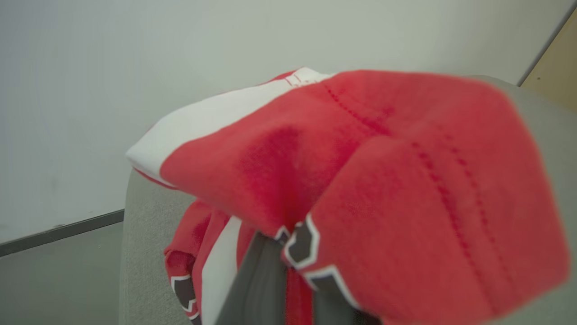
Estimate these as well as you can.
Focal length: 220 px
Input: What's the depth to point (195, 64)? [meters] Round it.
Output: 0.41
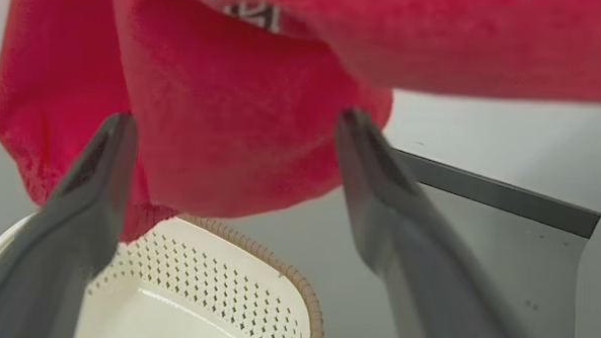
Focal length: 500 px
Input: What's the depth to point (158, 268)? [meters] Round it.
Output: 0.57
